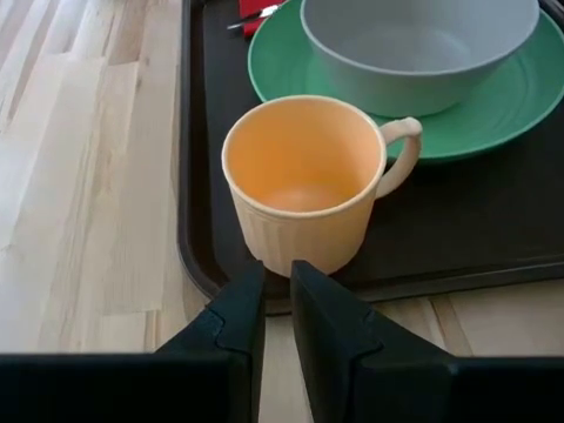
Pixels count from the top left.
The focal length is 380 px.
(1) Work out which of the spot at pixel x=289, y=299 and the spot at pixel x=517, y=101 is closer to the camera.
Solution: The spot at pixel x=289, y=299.
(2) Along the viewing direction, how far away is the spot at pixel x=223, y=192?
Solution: About 29.9 cm.
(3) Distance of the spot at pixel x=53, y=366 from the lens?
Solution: 3.4 cm.
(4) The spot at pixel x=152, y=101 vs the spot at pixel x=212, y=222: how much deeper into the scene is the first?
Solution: It's 9.1 cm farther away.
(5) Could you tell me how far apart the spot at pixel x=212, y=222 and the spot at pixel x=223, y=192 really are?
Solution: It comes to 2.9 cm.
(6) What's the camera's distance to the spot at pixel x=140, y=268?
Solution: Estimated at 26.8 cm.
